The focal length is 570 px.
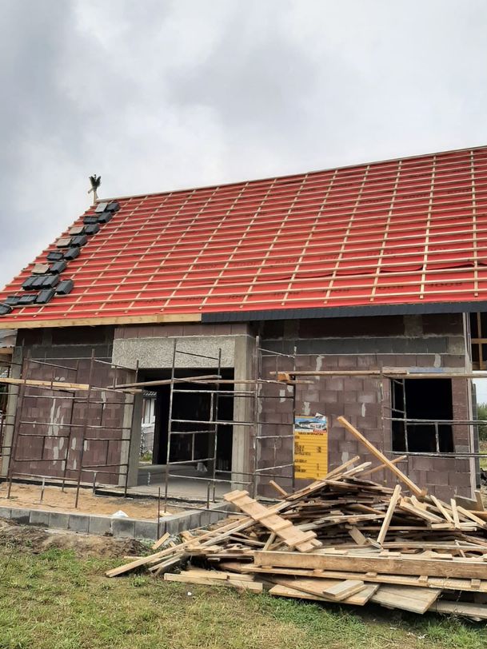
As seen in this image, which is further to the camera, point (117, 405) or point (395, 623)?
point (117, 405)

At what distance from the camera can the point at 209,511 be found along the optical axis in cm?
916

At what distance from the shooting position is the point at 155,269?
1398 cm

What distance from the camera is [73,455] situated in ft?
41.0

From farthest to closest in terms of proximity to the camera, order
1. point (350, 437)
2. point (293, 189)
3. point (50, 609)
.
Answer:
point (293, 189) → point (350, 437) → point (50, 609)

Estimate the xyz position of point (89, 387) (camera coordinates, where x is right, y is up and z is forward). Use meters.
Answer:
(-2.71, -1.10, 10.04)

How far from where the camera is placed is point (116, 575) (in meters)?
6.62

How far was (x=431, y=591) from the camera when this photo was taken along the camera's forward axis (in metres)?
5.92

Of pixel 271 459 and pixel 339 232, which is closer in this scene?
pixel 271 459

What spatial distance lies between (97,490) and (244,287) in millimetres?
4991

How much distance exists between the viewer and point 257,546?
23.9ft

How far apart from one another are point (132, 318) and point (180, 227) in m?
4.77

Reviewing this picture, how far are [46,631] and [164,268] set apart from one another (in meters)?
9.81

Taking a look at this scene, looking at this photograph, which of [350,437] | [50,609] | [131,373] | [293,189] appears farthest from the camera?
[293,189]

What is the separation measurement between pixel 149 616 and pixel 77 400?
6.32 metres

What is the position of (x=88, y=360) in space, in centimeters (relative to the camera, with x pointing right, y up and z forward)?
(-350, -80, 1277)

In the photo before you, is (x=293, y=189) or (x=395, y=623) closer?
(x=395, y=623)

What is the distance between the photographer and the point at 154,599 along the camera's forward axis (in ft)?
19.5

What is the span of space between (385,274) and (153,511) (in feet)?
19.8

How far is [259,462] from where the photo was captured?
11016 millimetres

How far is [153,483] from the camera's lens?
13105 millimetres

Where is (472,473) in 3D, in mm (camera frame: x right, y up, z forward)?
(3796, -2471, 9638)

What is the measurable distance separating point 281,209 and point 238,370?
5.73m
